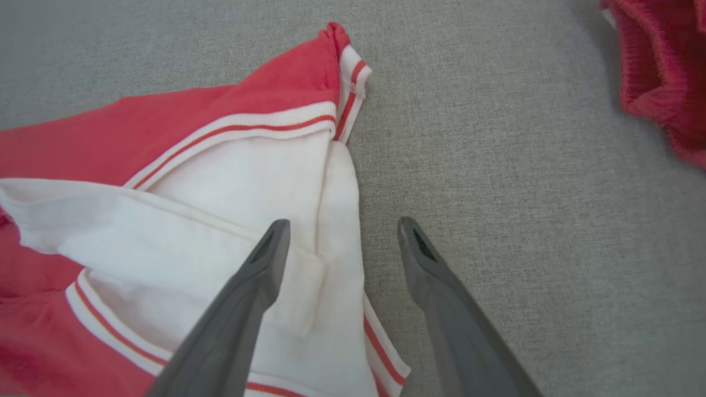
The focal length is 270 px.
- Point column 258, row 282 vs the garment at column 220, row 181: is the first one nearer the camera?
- Yes.
